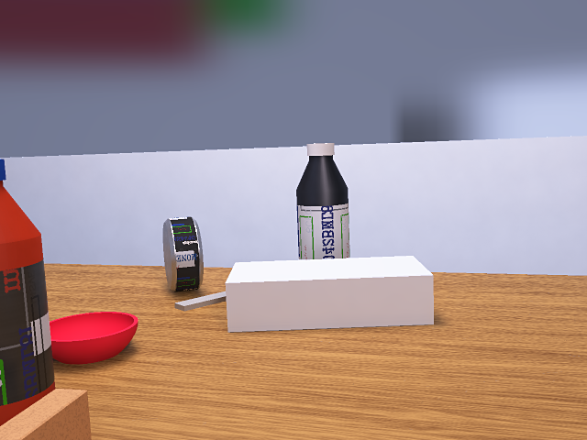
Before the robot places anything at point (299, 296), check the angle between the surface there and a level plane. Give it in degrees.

90 degrees

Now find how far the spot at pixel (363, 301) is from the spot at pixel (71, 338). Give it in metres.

0.25 meters

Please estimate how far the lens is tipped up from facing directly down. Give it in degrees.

83 degrees

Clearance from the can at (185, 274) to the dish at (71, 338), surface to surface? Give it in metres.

0.13 meters

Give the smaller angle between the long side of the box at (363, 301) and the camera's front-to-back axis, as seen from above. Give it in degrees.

90 degrees

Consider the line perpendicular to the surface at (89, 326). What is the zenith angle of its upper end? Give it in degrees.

60 degrees

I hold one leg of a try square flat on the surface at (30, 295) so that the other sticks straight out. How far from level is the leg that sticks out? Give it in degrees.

0 degrees

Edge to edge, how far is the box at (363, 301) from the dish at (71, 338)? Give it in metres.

0.08 meters

